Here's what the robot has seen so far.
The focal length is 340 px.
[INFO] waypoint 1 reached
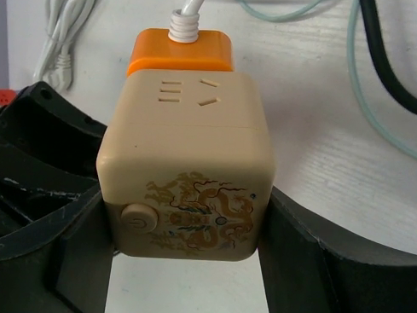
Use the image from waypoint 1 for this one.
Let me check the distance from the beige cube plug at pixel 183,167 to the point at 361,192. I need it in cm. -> about 14.0 centimeters
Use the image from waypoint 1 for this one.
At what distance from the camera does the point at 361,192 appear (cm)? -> about 20.1 centimeters
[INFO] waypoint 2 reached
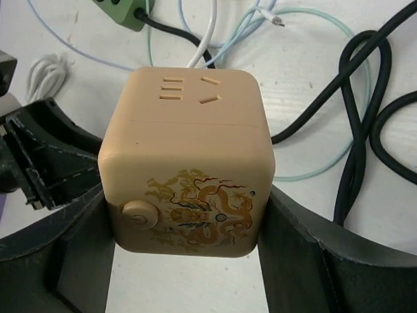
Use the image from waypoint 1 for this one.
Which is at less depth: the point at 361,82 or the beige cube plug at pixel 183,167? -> the beige cube plug at pixel 183,167
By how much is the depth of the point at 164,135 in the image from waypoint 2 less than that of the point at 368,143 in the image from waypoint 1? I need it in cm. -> 8.9 centimeters
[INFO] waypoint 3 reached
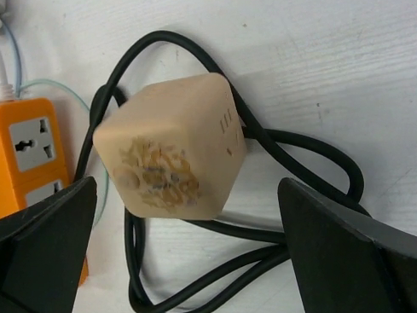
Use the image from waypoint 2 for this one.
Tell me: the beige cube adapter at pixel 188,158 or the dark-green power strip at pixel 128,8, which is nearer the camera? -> the beige cube adapter
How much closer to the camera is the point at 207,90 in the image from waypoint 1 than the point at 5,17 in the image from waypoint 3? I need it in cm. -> 15.4 centimeters
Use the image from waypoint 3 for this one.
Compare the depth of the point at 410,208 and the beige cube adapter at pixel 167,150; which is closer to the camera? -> the beige cube adapter at pixel 167,150
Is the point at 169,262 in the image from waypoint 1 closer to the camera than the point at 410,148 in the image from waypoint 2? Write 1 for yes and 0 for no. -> 0
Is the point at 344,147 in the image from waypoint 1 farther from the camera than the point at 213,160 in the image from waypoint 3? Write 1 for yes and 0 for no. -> 1
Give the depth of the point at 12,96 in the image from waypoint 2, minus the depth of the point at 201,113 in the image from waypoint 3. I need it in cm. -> 18.8 centimeters
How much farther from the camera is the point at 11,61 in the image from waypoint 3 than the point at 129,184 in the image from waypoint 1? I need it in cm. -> 18.1 centimeters
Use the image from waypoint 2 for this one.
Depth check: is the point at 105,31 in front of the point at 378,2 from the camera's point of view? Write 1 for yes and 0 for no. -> 0
